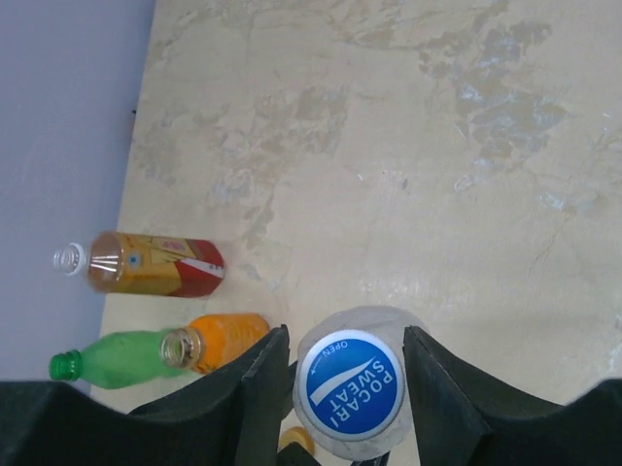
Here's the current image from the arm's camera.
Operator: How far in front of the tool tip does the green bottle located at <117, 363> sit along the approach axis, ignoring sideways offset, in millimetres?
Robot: About 161 millimetres
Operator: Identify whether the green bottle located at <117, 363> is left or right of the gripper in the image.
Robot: Left
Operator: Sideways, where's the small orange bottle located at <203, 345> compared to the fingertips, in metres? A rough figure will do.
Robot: 0.14 metres left
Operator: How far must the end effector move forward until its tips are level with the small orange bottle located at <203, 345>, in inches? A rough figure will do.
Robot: About 6 inches
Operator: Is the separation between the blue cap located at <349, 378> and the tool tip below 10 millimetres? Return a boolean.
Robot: False
